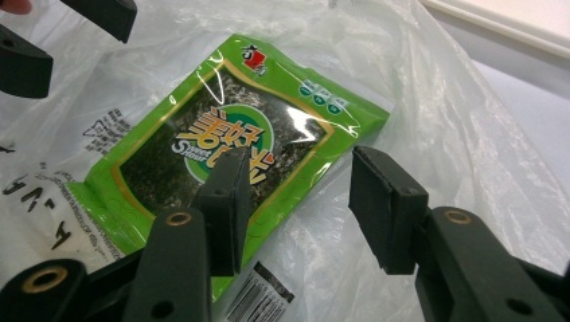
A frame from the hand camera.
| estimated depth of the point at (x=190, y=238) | 6.2 cm. |
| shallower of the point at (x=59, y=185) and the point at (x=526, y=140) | The point at (x=526, y=140). |
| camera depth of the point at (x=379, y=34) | 15.6 cm. |
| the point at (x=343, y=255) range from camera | 14.0 cm. |
